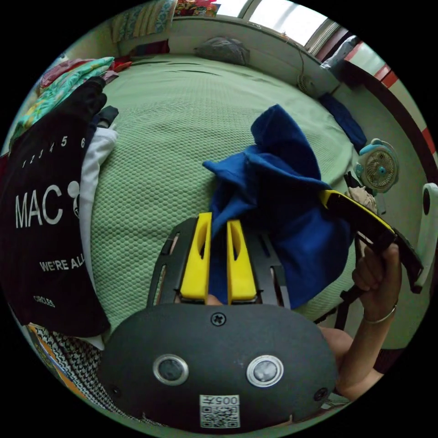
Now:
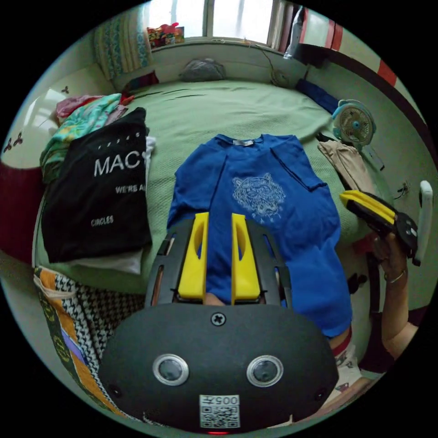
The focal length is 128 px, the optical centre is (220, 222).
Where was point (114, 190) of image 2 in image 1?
[40, 266]
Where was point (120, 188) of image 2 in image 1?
[45, 264]
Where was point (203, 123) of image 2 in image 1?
[207, 116]
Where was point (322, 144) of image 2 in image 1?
[351, 191]
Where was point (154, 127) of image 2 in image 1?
[132, 106]
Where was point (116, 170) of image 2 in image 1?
[35, 225]
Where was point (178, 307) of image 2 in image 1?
on the gripper
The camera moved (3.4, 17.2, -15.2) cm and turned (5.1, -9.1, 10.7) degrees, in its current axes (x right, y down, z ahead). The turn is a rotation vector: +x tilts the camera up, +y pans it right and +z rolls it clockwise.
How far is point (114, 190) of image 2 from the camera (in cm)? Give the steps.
Match in image 1: (40, 266)
Lens distortion: too large to triangulate
Estimated depth ≈ 22.3 cm
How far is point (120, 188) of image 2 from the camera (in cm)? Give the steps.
Match in image 1: (45, 264)
Lens distortion: too large to triangulate
Estimated depth ≈ 23.0 cm
